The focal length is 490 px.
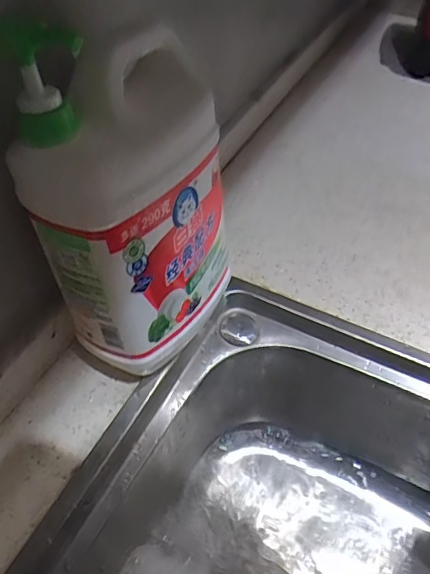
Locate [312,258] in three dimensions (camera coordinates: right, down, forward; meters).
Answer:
(0.107, -0.031, 0.541)

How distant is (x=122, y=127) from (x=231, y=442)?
14.99 inches

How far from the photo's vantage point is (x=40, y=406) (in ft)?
1.305

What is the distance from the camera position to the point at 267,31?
0.886 metres

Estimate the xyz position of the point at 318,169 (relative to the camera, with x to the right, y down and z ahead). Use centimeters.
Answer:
(13.7, -15.4, 65.5)

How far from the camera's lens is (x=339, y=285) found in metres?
0.512

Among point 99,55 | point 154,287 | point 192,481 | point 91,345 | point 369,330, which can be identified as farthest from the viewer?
point 192,481

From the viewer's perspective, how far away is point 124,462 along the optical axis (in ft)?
1.423

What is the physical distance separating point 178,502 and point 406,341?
0.916 feet

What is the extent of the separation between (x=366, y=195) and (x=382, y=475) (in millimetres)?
331

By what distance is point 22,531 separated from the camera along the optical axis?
33.7 cm

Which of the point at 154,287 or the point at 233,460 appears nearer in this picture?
the point at 154,287

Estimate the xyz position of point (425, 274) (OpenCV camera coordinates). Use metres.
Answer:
(0.228, -0.013, 0.532)

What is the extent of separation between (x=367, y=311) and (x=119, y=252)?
28.1 cm

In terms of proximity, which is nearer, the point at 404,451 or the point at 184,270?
the point at 184,270

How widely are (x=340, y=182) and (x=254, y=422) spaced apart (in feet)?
1.052

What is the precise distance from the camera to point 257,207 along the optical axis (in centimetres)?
58.3

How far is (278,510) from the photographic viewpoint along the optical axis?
524mm

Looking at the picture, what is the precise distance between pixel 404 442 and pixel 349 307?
0.147 metres

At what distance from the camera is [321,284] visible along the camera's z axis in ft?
1.685

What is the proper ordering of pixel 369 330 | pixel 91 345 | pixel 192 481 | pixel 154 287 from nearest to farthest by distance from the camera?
pixel 154 287 < pixel 91 345 < pixel 369 330 < pixel 192 481

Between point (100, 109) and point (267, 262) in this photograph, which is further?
point (267, 262)

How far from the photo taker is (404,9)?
94.1 centimetres
